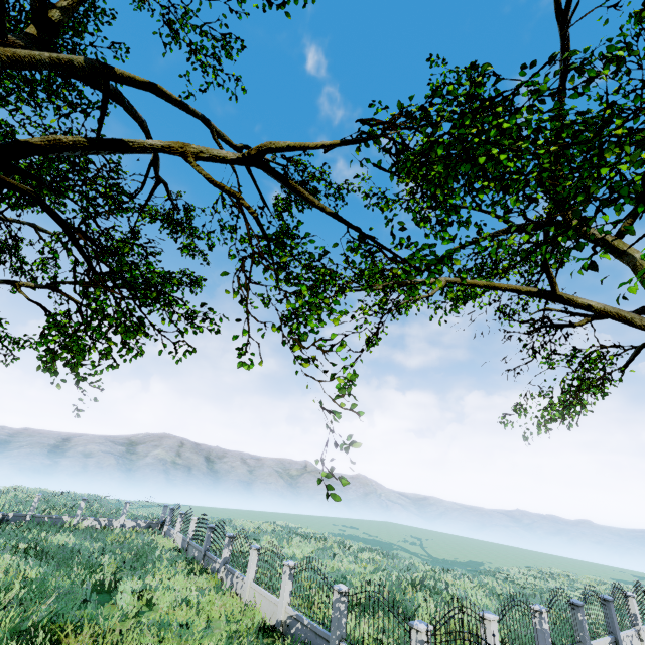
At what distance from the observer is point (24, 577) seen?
13.4 meters

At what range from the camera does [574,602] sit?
505 inches

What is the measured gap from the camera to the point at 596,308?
13906 mm

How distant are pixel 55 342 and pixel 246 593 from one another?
43.9 feet

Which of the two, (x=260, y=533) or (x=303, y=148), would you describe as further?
(x=260, y=533)

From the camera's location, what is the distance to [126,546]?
68.6 feet

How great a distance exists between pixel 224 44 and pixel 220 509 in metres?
67.4

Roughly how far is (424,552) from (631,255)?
40149 mm

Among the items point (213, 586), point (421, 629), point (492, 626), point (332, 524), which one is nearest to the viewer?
point (421, 629)

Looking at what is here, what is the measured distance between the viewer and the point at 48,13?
373 inches

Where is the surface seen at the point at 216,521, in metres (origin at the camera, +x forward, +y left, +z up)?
(37.34, 12.31, -23.05)

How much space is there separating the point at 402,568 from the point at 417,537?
3734 centimetres

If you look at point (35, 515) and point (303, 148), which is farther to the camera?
point (35, 515)

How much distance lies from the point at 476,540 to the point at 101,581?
235 ft

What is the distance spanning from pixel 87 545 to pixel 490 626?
22.6m

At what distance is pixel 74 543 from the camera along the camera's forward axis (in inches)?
771

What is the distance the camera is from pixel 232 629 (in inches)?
462

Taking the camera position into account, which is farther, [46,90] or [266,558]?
[266,558]

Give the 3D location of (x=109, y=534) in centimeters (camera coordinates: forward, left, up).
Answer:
(2347, 1551, -1544)

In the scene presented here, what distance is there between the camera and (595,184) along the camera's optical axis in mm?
5715

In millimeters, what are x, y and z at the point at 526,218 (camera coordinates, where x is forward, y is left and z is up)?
(12531, -7930, 4053)

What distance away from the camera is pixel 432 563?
106 feet

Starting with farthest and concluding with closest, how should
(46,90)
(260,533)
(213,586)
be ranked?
(260,533) > (213,586) > (46,90)
